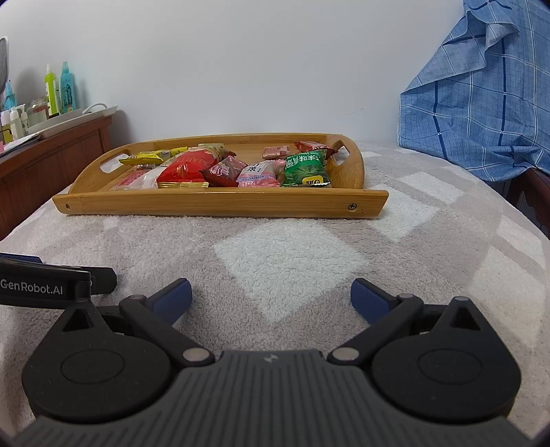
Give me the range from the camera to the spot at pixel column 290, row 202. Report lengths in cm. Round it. About 21 centimetres.
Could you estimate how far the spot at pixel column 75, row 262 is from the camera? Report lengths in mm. Looks like 179 millimetres.
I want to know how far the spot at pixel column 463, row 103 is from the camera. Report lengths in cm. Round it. Roughly 49 centimetres from the viewpoint.
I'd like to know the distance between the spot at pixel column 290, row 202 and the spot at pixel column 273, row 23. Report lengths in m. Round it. I get 0.55 metres.
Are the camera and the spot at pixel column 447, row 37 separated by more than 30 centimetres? Yes
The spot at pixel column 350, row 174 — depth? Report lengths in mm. Somewhere near 241 millimetres.
